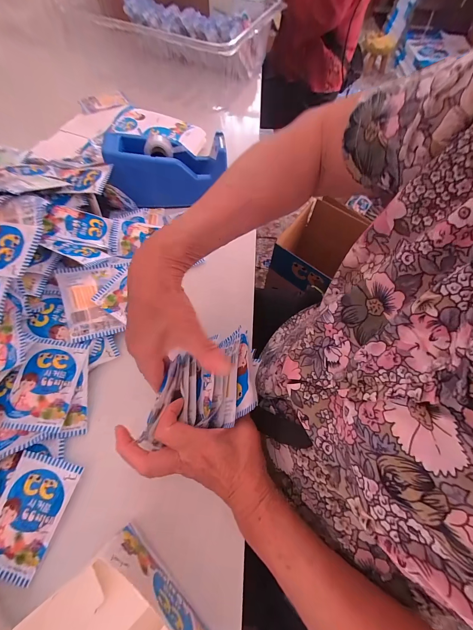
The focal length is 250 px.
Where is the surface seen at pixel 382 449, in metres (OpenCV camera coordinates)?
(0.095, 0.088, 0.163)

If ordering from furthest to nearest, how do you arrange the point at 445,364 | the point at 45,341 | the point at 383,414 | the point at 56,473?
the point at 45,341, the point at 56,473, the point at 383,414, the point at 445,364

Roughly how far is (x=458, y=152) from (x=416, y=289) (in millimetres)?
90

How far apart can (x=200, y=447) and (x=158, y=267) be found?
0.17 m

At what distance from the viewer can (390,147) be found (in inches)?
7.51

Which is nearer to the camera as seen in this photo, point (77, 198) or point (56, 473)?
point (56, 473)

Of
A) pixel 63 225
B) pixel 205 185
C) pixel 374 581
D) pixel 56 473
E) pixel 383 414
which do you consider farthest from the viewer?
pixel 205 185

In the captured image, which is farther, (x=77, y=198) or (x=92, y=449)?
(x=77, y=198)

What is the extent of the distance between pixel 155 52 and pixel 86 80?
22.2cm

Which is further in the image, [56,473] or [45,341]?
[45,341]

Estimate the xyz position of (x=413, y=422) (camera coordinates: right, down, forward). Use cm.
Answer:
(11.5, 7.0, 16.2)

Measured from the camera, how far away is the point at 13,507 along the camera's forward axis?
0.834ft

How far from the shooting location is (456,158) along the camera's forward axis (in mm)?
164

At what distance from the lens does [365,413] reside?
0.19 metres

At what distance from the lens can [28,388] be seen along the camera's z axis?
0.29 m

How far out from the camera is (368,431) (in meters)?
0.17

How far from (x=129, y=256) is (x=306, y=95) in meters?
1.10

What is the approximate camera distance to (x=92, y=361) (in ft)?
1.07

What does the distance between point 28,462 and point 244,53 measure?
91.9 cm

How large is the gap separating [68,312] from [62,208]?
6.33 inches

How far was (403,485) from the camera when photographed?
14.8 centimetres

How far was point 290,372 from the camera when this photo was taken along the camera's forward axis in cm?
23.9

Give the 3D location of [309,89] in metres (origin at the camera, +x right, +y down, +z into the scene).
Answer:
(0.286, -0.890, 0.983)
